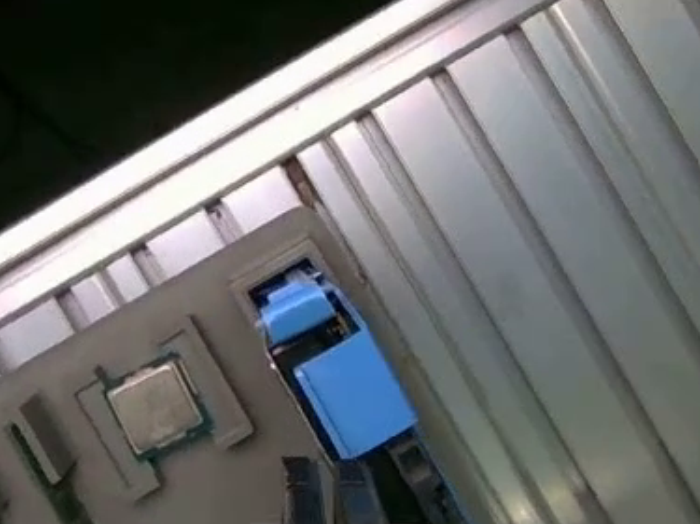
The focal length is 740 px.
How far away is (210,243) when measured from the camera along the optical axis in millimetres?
330

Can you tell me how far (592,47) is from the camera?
0.344 metres

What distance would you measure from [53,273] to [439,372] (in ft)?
0.596

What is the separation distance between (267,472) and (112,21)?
3.161 ft

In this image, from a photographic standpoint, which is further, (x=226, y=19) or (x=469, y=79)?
(x=226, y=19)

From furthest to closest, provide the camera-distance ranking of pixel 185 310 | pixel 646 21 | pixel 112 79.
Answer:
pixel 112 79
pixel 646 21
pixel 185 310

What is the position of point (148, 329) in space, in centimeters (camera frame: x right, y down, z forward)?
(-8.8, 2.9, 32.0)

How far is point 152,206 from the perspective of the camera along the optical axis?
32.8 centimetres

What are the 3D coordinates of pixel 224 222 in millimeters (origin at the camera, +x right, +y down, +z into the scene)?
(-57, -18, 333)

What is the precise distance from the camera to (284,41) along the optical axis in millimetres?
1138

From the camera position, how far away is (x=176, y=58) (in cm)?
111.9

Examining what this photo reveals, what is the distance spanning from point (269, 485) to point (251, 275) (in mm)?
96

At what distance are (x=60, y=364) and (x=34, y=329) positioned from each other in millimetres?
22

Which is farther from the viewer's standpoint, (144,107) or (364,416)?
(144,107)

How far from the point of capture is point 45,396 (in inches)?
12.49

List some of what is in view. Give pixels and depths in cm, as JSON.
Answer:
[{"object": "disk", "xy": [340, 390], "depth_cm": 18.1}, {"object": "grey fixture plate", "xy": [245, 282], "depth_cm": 30.7}]

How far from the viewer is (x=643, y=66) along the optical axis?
0.347 m

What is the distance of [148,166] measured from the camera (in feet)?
1.068
